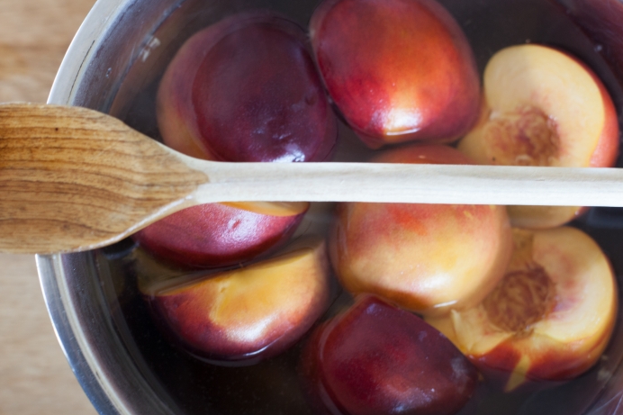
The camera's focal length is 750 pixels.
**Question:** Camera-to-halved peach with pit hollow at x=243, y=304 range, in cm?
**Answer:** 27.6

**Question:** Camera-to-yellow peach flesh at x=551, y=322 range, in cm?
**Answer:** 28.6

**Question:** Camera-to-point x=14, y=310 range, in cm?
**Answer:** 35.0

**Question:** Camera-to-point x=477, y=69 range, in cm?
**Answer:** 30.2

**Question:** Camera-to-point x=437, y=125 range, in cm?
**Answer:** 29.1

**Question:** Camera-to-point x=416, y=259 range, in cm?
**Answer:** 27.6

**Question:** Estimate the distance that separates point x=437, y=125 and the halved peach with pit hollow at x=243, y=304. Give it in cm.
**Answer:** 10.2

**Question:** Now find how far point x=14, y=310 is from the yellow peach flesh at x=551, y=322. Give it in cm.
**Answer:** 23.3

